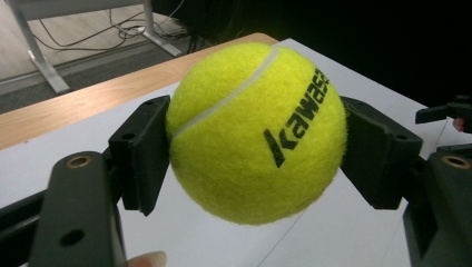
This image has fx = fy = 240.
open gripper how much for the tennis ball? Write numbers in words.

Six centimetres.

